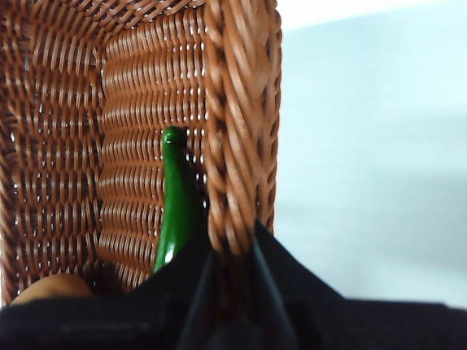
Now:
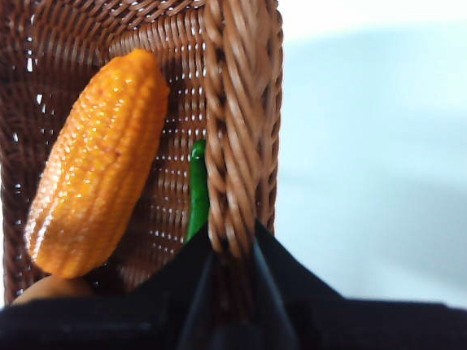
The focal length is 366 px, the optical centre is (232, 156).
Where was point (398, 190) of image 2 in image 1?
[284, 219]
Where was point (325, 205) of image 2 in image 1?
hidden
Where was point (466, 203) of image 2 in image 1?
[334, 223]
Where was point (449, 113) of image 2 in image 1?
[316, 149]
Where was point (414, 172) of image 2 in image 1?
[295, 202]
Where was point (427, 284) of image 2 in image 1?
hidden
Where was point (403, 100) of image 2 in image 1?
[283, 141]
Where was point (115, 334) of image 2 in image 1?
on the gripper
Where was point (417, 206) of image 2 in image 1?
[299, 231]
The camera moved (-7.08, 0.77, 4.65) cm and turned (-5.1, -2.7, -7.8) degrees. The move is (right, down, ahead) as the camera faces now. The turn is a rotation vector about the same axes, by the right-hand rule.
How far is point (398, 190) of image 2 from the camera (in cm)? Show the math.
Match in image 1: (284, 219)
Lens distortion: small
With the camera's turn undone = (284, 219) rotated by (5.1, 2.7, 7.8) degrees = (294, 194)
Shift in x = 294 - 398 = -104 px
Pixels from centre = 294 - 232 = 62 px
Depth = (focal length * move right - pixels from centre * move ahead) / shift = (366 * (-7.08) - 62 * 4.65) / (-104) = (-2591.28 - 288.3) / (-104) = -2879.58 / (-104) = 27.7 cm
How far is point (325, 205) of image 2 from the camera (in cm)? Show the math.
Match in image 1: hidden, so can't triangulate
Estimated depth ≈ 30.7 cm
